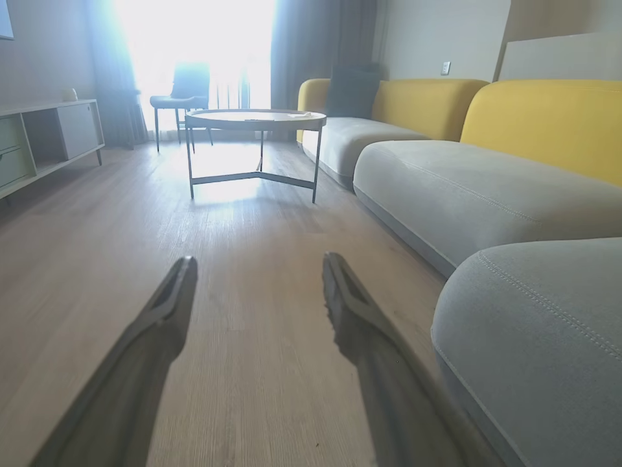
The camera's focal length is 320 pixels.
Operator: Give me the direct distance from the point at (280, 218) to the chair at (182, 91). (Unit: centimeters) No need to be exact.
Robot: 179 cm
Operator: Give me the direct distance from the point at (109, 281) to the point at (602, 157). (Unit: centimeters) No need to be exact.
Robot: 179 cm
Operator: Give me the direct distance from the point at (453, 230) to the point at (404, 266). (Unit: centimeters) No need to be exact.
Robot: 26 cm
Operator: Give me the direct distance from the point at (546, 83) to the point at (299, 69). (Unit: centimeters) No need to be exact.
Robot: 247 cm
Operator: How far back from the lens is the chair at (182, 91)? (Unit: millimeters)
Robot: 2551 mm
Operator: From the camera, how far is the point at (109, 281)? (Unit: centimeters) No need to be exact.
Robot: 100 cm
